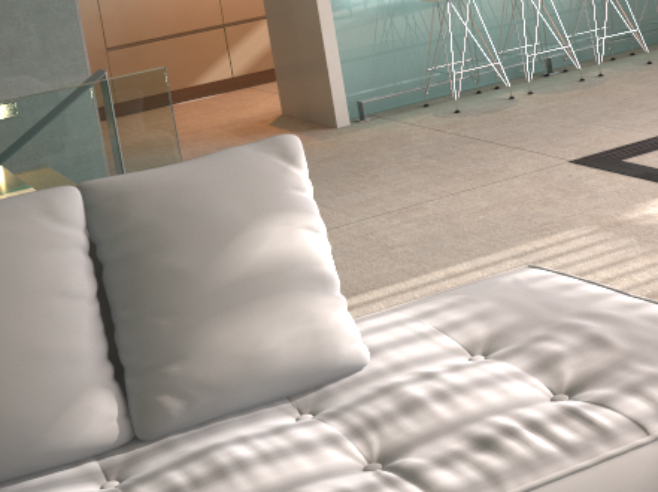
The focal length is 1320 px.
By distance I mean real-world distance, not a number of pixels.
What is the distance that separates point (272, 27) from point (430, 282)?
3.64 metres

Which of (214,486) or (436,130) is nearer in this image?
(214,486)

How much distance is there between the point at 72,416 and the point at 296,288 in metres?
0.48

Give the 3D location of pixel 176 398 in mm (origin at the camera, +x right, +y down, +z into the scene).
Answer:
(-284, 280, 2551)

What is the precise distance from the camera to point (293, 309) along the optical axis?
261cm

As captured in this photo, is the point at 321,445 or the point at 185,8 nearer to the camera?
the point at 321,445

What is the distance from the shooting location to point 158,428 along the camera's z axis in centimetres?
256

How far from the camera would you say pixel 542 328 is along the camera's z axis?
9.05 feet

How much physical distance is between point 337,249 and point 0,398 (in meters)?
2.65

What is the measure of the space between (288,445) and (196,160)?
1.97ft

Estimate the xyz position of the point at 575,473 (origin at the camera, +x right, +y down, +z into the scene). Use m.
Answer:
(0.39, 0.35, 2.18)

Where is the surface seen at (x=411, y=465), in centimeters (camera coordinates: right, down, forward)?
(13, 35, 225)

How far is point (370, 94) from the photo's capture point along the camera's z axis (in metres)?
7.46

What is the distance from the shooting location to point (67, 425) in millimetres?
2477

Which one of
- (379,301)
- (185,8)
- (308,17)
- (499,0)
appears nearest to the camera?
(379,301)

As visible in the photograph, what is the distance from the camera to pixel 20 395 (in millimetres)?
2427

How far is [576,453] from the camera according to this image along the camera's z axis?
2208mm

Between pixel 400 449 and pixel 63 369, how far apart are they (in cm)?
63

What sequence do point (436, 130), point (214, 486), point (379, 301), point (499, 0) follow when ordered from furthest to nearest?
1. point (499, 0)
2. point (436, 130)
3. point (379, 301)
4. point (214, 486)

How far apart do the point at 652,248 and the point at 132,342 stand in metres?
2.34

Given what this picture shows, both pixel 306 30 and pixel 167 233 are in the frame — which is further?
pixel 306 30

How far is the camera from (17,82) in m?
5.15

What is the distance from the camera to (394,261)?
15.5 feet
